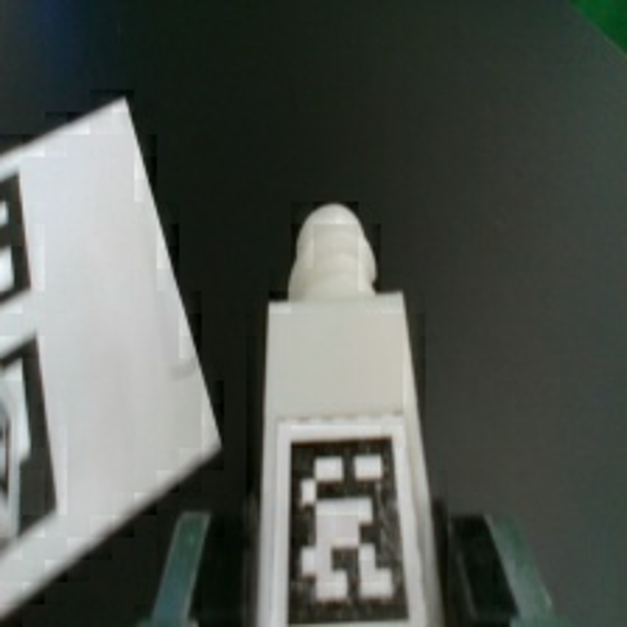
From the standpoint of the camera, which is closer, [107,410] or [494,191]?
[107,410]

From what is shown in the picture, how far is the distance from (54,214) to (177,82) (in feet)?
0.23

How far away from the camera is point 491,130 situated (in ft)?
0.74

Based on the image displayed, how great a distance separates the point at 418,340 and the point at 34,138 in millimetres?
187

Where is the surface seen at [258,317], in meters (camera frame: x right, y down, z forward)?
(-0.024, 0.002, 0.179)

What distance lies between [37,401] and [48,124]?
0.303 ft

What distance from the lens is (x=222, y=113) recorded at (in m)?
0.22

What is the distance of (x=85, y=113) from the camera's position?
22.0cm

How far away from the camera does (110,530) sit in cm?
14.8

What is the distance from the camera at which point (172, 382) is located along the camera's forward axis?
0.549 feet

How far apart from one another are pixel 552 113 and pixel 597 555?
134 mm

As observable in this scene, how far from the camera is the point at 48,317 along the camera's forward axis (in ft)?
0.58

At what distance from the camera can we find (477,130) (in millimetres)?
224

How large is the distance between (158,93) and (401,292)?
13.7cm

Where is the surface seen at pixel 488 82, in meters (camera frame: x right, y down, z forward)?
(0.092, -0.068, 0.239)

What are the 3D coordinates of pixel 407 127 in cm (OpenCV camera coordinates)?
(4.5, -5.2, 22.4)

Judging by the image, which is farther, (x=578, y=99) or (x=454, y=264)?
(x=578, y=99)

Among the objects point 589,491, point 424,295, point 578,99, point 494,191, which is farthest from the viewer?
point 578,99

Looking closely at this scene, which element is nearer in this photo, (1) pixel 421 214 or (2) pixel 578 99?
(1) pixel 421 214

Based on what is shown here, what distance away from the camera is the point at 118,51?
0.24 m

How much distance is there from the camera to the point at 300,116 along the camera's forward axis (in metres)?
0.22

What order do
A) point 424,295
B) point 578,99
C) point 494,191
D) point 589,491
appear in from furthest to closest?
point 578,99 → point 494,191 → point 424,295 → point 589,491

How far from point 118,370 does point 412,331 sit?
0.377ft
